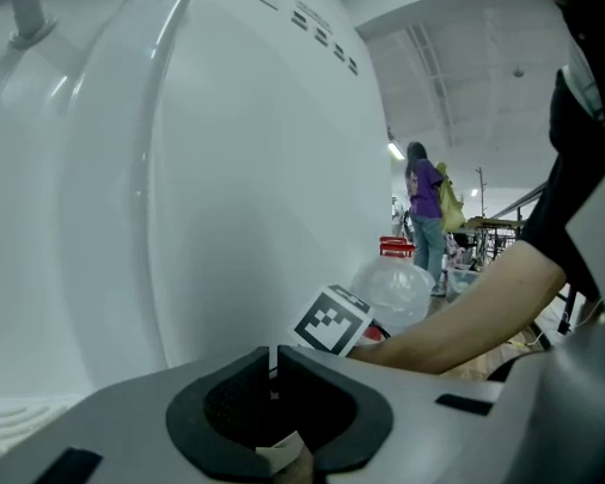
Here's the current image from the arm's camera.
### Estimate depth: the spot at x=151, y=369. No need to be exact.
21 cm.

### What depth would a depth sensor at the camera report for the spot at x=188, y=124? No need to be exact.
It's roughly 27 cm from the lens.

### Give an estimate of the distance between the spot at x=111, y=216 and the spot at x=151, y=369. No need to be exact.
Roughly 28 cm.

